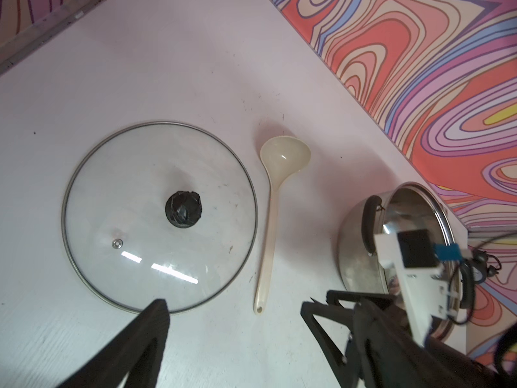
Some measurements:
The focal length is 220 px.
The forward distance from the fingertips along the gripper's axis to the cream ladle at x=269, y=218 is 253 millimeters.
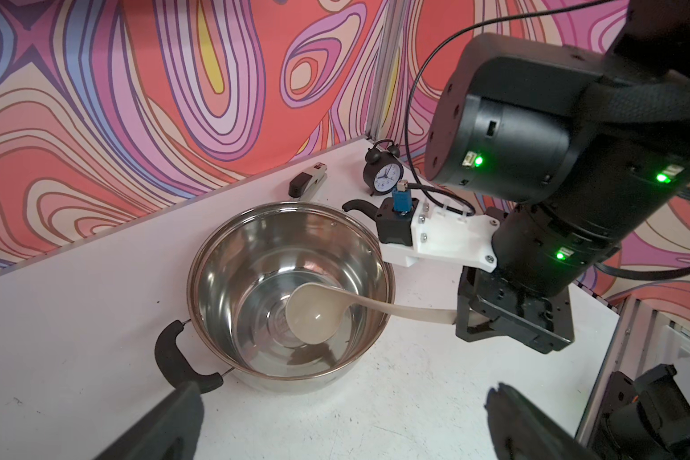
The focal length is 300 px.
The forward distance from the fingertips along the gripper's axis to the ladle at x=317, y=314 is 242 millimeters.
